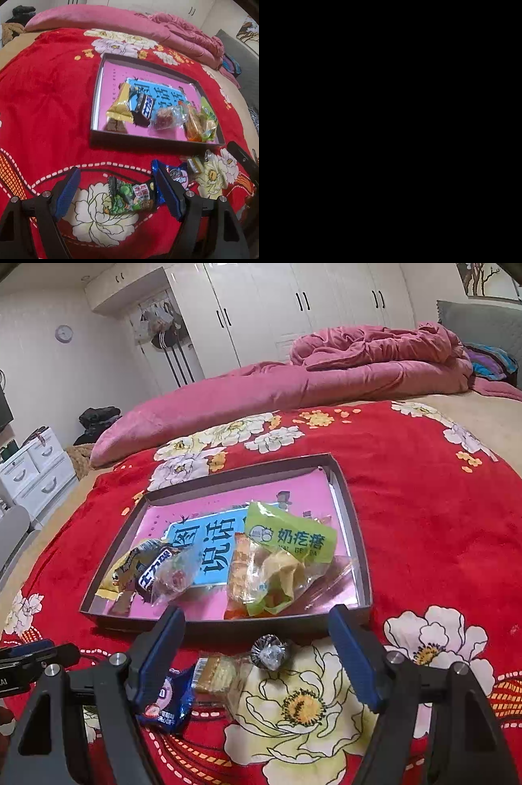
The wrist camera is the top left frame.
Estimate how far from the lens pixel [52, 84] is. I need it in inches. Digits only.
8.0

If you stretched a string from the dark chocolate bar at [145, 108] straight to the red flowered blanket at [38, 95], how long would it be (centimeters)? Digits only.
20.2

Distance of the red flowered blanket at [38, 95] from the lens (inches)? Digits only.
7.1

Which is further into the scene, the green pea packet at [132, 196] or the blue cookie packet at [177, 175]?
blue cookie packet

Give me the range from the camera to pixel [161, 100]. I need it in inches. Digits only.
10.4

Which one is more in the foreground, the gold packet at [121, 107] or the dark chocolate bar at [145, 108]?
gold packet

